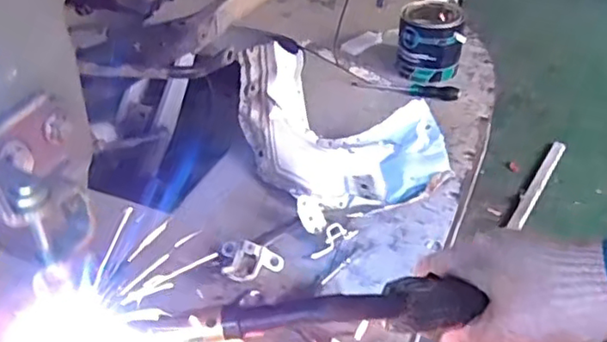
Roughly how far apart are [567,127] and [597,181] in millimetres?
342

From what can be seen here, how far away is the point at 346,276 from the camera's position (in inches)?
40.94

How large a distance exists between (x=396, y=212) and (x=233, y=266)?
1.063 feet

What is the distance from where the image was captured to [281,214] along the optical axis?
3.799ft

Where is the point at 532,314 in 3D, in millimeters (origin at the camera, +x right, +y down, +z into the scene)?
(145, 90, 397)

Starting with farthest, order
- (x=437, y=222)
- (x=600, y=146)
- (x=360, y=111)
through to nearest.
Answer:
(x=600, y=146), (x=360, y=111), (x=437, y=222)

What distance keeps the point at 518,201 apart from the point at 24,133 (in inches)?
72.59

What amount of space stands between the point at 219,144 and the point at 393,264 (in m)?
1.16

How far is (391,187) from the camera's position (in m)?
1.18

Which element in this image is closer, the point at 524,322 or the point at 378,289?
the point at 524,322

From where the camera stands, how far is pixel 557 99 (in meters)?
2.43

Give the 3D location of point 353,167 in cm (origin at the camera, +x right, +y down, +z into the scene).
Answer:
(9.8, -0.7, 121.4)

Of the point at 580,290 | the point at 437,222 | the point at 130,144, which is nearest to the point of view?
the point at 580,290

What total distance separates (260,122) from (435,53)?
499 millimetres

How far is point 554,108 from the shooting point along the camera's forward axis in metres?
2.37

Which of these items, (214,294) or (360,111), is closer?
(214,294)

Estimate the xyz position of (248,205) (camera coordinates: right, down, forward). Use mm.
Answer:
(-104, 65, 1178)

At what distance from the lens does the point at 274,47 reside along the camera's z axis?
140.8 cm

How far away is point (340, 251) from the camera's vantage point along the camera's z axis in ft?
3.50

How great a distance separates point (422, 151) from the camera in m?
1.20

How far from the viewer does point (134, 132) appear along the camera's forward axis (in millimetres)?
1782

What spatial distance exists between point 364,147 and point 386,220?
180 mm

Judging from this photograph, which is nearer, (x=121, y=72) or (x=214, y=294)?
(x=121, y=72)
